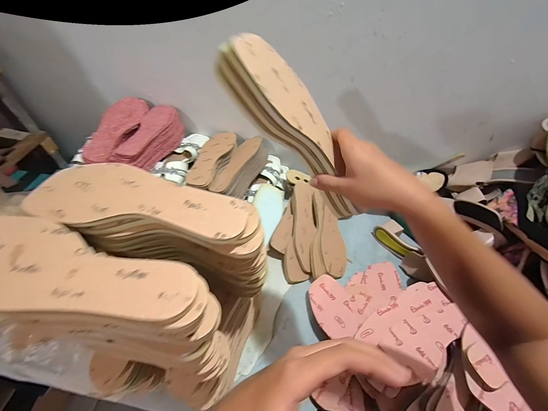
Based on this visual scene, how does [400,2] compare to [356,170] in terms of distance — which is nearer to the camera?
[356,170]

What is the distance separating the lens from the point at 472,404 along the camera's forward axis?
395 millimetres

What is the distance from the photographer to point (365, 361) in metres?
0.167

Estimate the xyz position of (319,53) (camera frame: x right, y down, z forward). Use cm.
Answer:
(10.3, -34.5, 55.7)

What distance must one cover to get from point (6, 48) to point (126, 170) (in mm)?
902

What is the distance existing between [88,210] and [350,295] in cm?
52.8

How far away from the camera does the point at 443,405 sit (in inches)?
15.89

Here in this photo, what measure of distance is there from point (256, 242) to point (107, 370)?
285 mm

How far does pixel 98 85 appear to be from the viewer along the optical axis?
2.573ft

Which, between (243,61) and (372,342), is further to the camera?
(372,342)

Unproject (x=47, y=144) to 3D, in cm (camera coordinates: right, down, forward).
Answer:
(-82.0, -22.2, 88.8)

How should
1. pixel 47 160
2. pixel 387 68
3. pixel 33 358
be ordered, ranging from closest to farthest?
pixel 33 358
pixel 387 68
pixel 47 160

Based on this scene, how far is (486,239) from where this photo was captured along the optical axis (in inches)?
22.40

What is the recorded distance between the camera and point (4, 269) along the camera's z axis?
0.689ft

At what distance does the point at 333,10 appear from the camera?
1.649 ft

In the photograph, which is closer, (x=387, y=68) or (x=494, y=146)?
(x=387, y=68)

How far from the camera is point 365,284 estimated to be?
1.950 feet

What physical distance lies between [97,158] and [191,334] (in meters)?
0.603

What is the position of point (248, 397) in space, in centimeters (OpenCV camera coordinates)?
(-1.8, 13.7, 17.6)

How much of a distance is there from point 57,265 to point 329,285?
0.496 m

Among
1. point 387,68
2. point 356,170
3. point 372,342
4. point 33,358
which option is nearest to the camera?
point 356,170

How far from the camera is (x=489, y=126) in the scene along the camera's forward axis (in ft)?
1.994

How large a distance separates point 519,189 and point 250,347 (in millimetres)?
735
